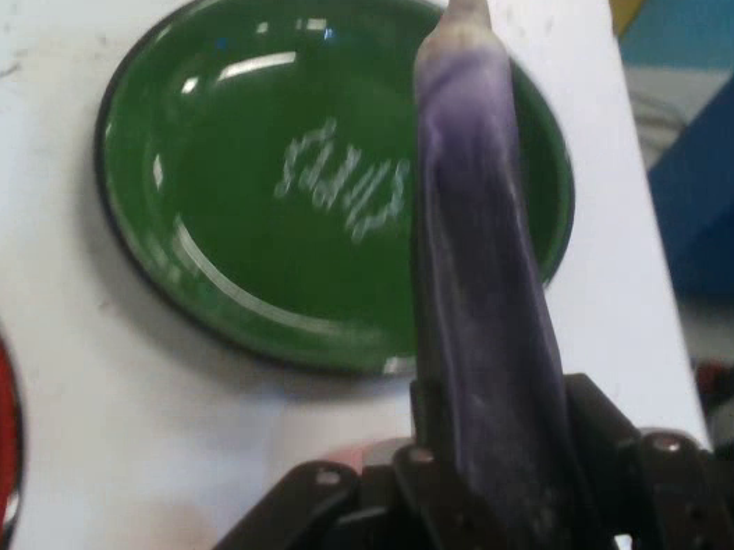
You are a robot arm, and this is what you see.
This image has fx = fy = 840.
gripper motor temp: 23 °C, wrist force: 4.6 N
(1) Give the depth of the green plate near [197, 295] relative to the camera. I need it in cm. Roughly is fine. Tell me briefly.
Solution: I'd estimate 36 cm.
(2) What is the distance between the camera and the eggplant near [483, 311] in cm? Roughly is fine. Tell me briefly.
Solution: The camera is 18 cm from the eggplant near [483, 311].
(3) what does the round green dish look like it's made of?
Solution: It looks like enamel-coated metal, with a glossy finish and a dark rim.
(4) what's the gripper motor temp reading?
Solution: The gripper motor temp reads 23 °C.
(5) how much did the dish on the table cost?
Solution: I can't tell its price from a photo.
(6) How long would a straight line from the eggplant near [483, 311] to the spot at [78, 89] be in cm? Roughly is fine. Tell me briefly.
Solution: I'd say 31 cm.
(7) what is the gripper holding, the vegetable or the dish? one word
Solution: Vegetable
